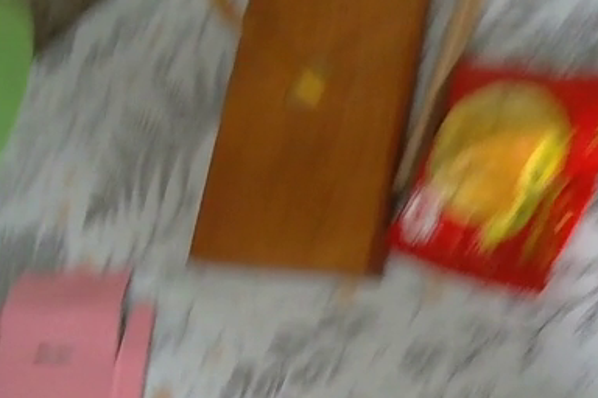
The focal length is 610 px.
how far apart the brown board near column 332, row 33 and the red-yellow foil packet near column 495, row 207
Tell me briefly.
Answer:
Close to 5.6 inches.
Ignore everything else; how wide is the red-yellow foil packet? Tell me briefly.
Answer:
Just about 2.9 inches.
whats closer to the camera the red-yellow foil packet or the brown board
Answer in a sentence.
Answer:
I'd say the red-yellow foil packet.
